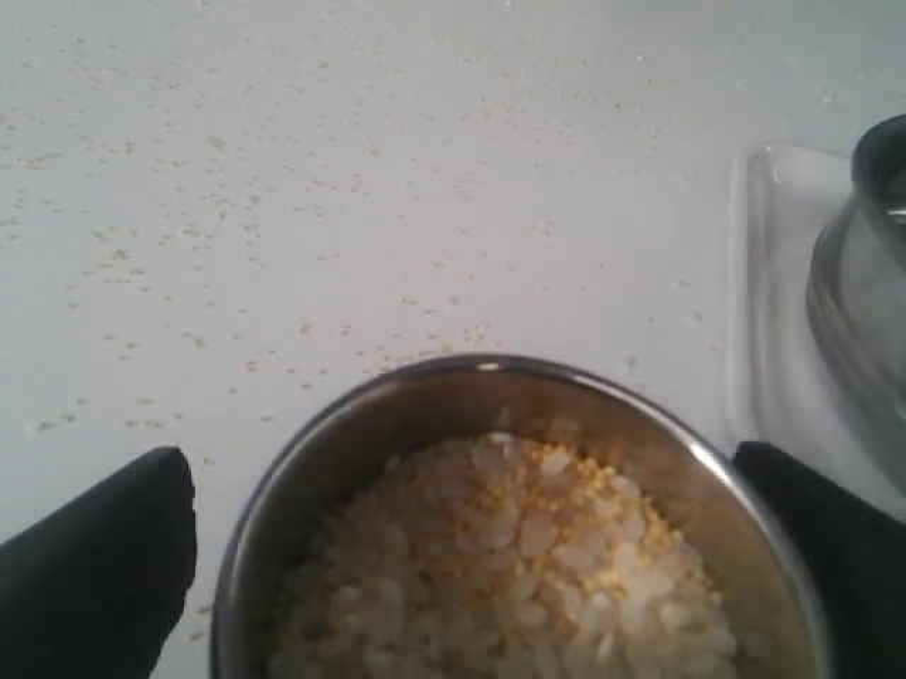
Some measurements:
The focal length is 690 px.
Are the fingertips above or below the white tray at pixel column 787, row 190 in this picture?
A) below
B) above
A
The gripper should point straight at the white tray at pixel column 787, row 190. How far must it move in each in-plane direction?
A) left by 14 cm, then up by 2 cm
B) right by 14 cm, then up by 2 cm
B
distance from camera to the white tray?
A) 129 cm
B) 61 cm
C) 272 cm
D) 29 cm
D
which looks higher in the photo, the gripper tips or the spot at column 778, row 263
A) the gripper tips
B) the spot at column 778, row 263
B
